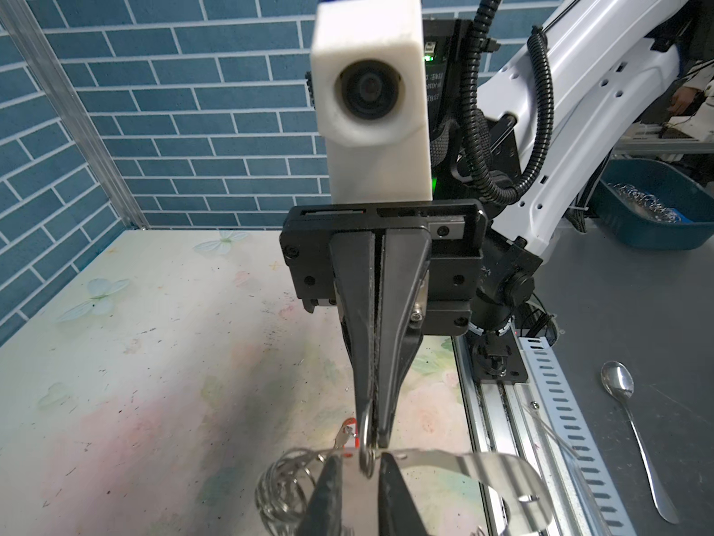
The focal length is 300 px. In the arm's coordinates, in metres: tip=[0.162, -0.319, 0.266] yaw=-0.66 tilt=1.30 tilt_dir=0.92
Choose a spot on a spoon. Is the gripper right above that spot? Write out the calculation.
Spoon: pixel (626, 408)
Where the gripper would land: below the image
Gap right in the image ≈ 0.317 m
Gap up in the image ≈ 0.140 m
Image right, in the arm's axes = (cos(yaw), sin(yaw)) = (cos(-0.66), sin(-0.66)) = (0.790, -0.613)
Image up, in the arm's axes = (-sin(yaw), cos(yaw)) = (0.613, 0.790)
Move = gap right × image right + gap up × image up = 0.317 × (0.790, -0.613) + 0.140 × (0.613, 0.790) = (0.336, -0.084) m
Goal = tip + move = (0.162, -0.319) + (0.336, -0.084) = (0.498, -0.403) m
Length of the move = √(0.336² + (-0.084)²) = 0.346 m
Lined up (within 0.02 m)? 0.346 ≥ 0.02, so no
